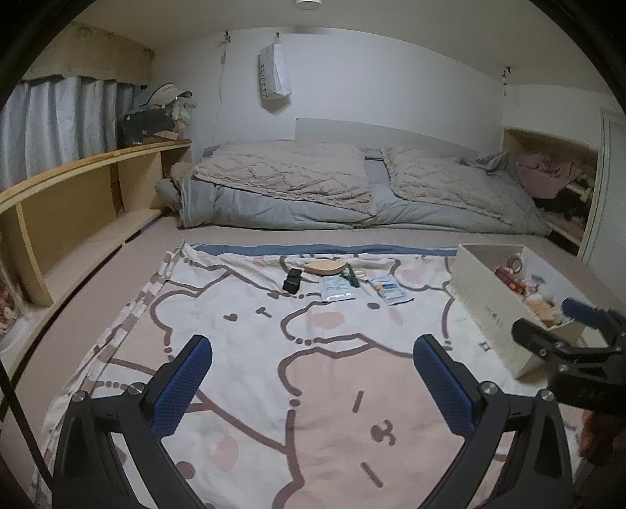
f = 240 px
Depth to the point at column 400, row 87, please. Use a full sentence.

The camera is separated from the point at column 400, row 87 by 958 mm.

what is distance of the point at column 364, row 164 to the camera
Use a full sentence.

In camera coordinates, the point at column 364, row 164 has a depth of 980 mm.

For the point at column 500, row 259 and the point at column 285, row 83, which is farther from the camera? Use a full sentence.

From the camera's viewpoint, the farther of the point at column 500, row 259 and the point at column 285, row 83 is the point at column 285, row 83.

Depth of the point at column 322, row 407 from the viewer? Use a full sentence.

Looking through the camera, the point at column 322, row 407 is about 264 mm away.

Give me the depth of the point at column 484, row 125. Use a full sentence.

The point at column 484, row 125 lies at roughly 1030 mm from the camera.

How far away does the point at column 256, row 250 sit from the point where this was shot? Use a full sentence.

The point at column 256, row 250 is at a depth of 600 mm.

Give me the direct distance from the point at column 400, row 87 to the point at column 484, row 125. Use a full sentence.

The point at column 400, row 87 and the point at column 484, row 125 are 648 mm apart.

